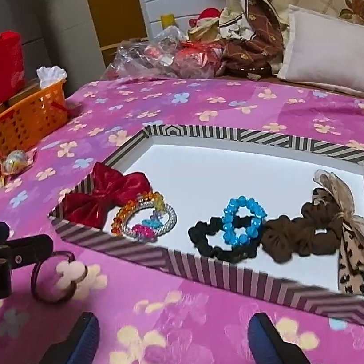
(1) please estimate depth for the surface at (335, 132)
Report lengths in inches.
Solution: About 16.9 inches
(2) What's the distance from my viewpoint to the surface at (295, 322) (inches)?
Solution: About 6.8 inches
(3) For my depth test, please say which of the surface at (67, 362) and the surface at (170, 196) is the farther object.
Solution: The surface at (170, 196)
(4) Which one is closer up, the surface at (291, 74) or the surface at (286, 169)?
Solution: The surface at (286, 169)
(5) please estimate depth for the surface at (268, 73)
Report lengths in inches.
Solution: About 35.4 inches
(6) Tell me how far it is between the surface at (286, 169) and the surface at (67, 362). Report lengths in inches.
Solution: About 12.8 inches
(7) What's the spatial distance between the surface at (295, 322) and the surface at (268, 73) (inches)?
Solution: About 35.9 inches
